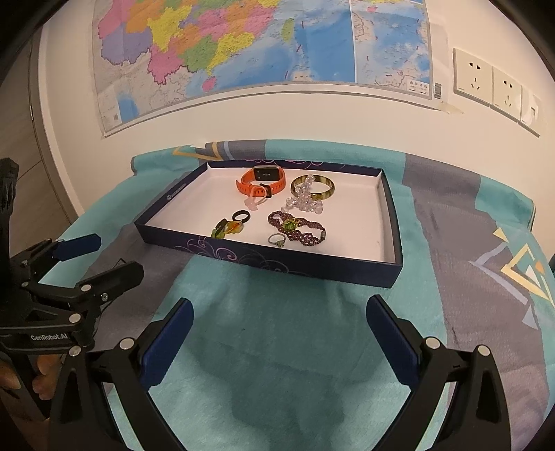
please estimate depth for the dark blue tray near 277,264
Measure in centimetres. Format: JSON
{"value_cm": 18.6}
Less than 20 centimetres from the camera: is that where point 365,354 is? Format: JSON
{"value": true}
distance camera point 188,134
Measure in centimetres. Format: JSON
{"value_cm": 41.8}
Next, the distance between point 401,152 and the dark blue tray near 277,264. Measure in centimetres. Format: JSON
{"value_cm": 30.0}
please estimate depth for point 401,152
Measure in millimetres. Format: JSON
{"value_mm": 303}
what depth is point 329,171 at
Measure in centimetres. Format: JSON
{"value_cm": 30.0}
